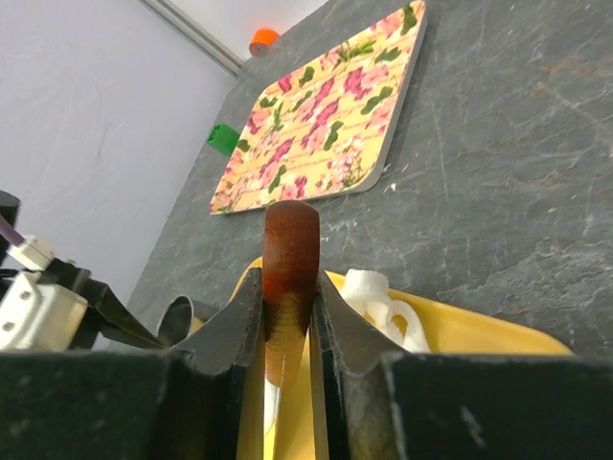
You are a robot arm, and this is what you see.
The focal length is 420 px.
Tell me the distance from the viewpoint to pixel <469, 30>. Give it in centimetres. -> 34.5 cm
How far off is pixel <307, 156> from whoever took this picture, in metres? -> 0.439 m
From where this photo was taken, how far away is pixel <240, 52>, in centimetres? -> 86.5 cm
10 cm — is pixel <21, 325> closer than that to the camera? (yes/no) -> no
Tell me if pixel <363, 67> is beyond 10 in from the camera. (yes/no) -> yes
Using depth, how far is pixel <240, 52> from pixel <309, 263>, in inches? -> 33.8 in
